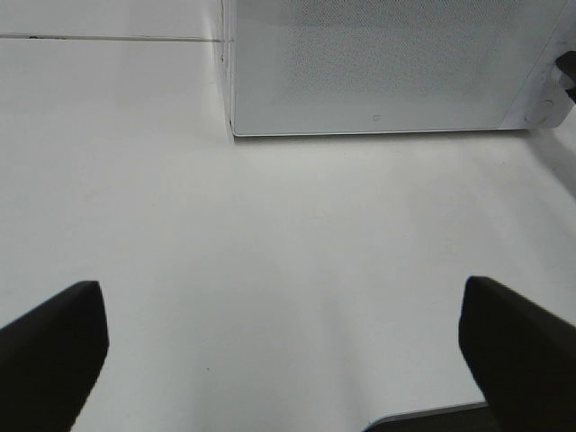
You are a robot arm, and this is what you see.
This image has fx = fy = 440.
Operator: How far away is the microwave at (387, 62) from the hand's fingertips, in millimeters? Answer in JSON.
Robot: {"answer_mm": 396}
